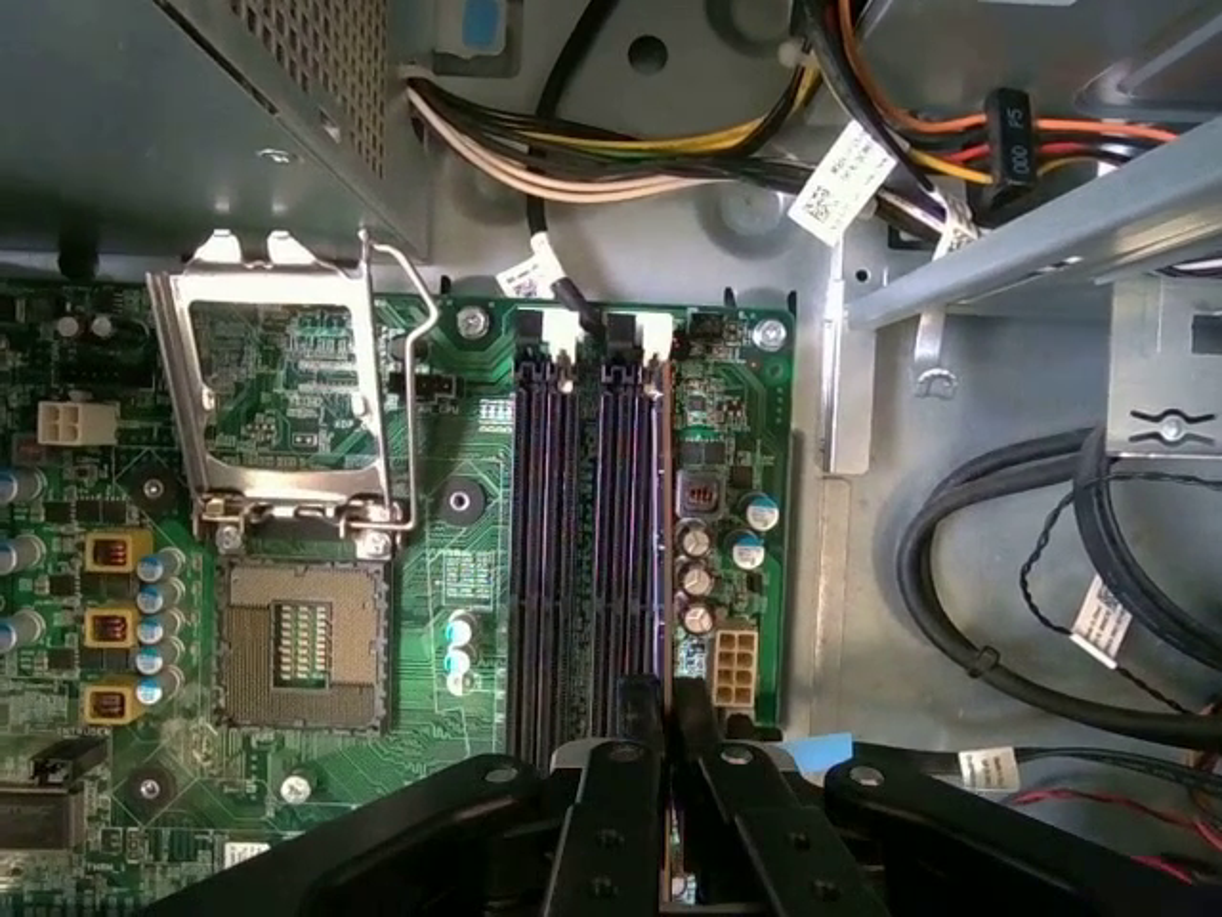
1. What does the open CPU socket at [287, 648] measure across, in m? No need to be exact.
0.04 m
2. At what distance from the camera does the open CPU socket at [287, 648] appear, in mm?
185 mm
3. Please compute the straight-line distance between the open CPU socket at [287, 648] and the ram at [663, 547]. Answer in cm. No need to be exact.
10 cm
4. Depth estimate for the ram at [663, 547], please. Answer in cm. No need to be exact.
17 cm
